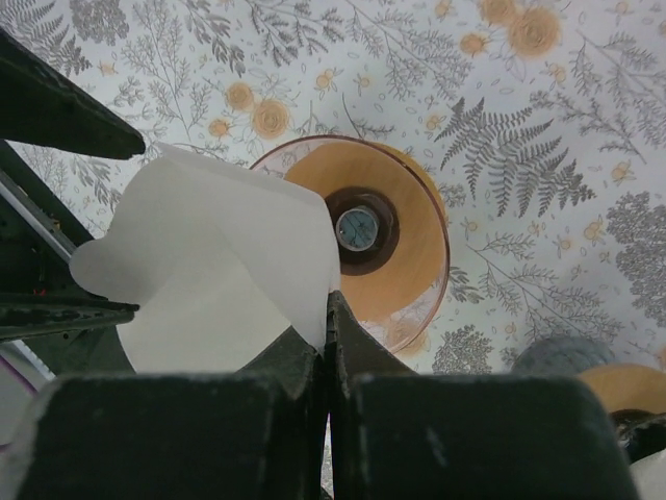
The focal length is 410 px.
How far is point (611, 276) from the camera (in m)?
0.383
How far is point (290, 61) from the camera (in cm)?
41.2
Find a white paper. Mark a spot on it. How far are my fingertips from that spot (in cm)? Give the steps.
Where the fingertips would meet: at (325, 299), depth ≈ 14.9 cm
White paper: at (185, 257), depth ≈ 12.6 cm
Forward = object depth − fingertip depth = 12.6 − 14.9 = -2.3 cm
Right of the fingertips ≈ -4.3 cm
Down from the fingertips ≈ -1.6 cm
Total distance = √(forward² + right² + down²) = √((-2.3)² + (-4.3)² + (-1.6)²) = 5.1 cm
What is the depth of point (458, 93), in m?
0.392
